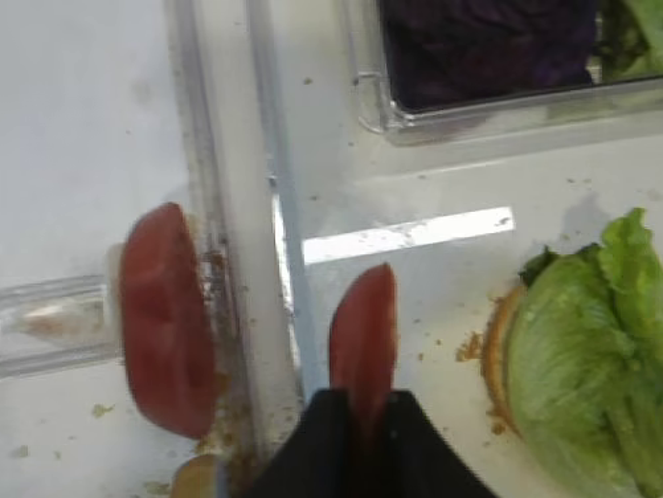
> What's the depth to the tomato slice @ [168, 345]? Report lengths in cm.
That's 20.8 centimeters.
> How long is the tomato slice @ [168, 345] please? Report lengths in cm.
7.6 centimeters.
